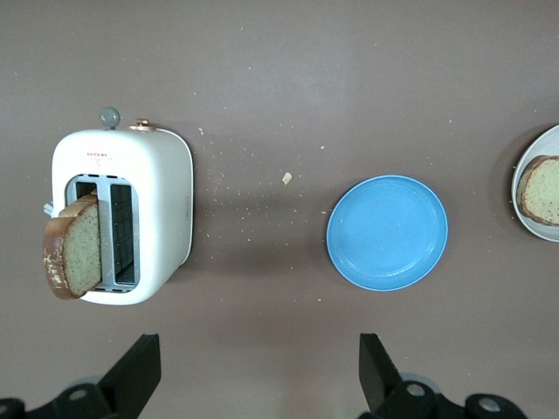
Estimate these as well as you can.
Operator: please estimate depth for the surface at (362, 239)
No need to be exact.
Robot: roughly 0.57 meters
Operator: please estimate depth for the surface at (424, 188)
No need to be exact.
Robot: roughly 0.53 meters
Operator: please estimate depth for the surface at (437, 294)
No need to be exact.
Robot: roughly 0.60 meters
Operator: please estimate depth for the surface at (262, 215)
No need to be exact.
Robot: roughly 0.57 meters
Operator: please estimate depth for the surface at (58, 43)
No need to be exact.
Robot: roughly 0.51 meters
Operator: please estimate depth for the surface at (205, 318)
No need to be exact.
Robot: roughly 0.62 meters
